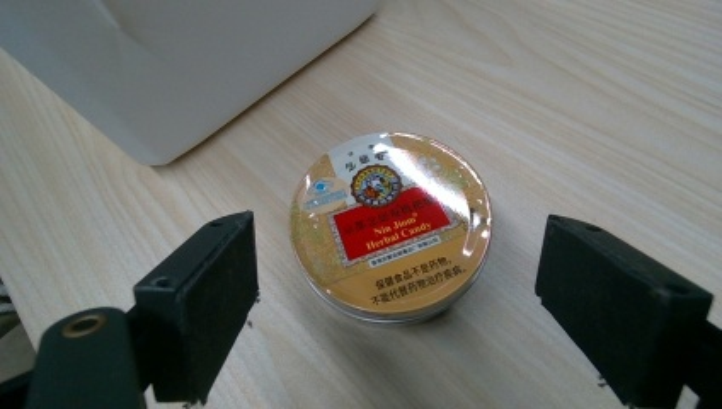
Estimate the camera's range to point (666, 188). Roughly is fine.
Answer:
15 centimetres
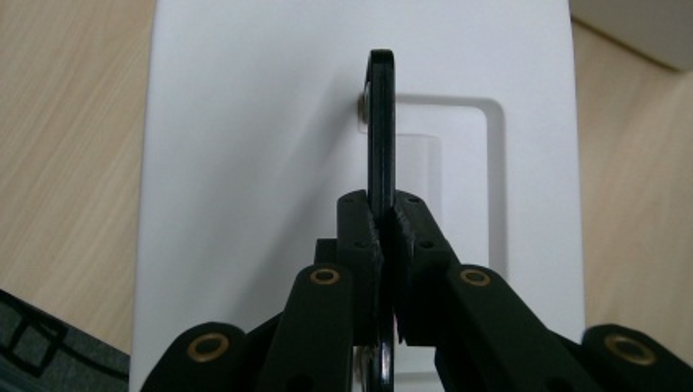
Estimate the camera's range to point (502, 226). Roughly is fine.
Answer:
17 centimetres
